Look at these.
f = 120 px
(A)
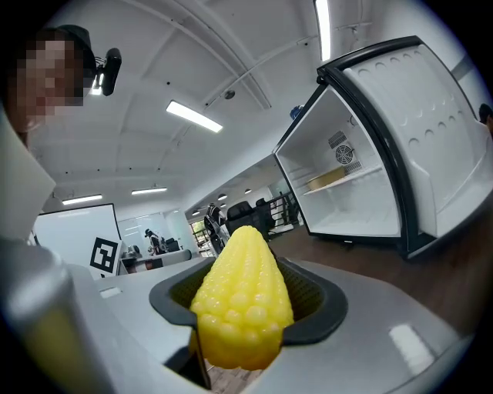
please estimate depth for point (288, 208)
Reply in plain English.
Along the camera's viewing axis, point (288, 208) is 3.09 m out.
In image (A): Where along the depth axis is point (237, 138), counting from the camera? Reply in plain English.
By my estimate, point (237, 138) is 3.29 m from the camera.
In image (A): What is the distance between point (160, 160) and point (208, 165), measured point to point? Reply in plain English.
Measured point to point, point (160, 160) and point (208, 165) are 1.56 m apart.
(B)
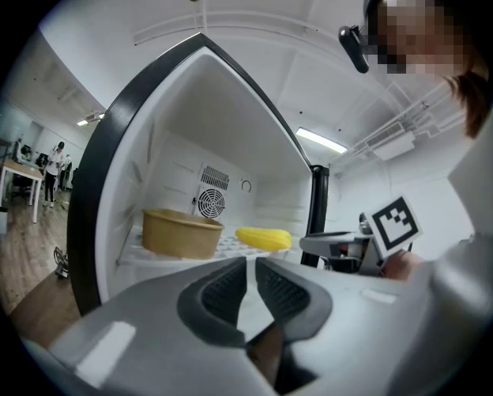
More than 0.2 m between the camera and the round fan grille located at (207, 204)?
Yes.
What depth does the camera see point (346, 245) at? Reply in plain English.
In this image, the depth of point (346, 245) is roughly 0.14 m.
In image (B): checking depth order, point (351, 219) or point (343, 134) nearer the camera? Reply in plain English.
Checking point (351, 219) against point (343, 134), the one with less depth is point (343, 134).
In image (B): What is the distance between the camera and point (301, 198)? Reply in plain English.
The estimated depth of point (301, 198) from the camera is 0.34 m.
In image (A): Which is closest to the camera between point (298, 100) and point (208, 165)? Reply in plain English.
In the depth comparison of point (298, 100) and point (208, 165), the closer one is point (298, 100).
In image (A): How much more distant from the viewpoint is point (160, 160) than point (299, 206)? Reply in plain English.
Behind point (299, 206), at a greater camera distance, sits point (160, 160), by 2.27 m.
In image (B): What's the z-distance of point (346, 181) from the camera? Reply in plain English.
Looking through the camera, point (346, 181) is about 3.07 m away.
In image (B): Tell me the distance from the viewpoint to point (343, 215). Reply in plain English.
The camera sees point (343, 215) at a depth of 3.09 m.
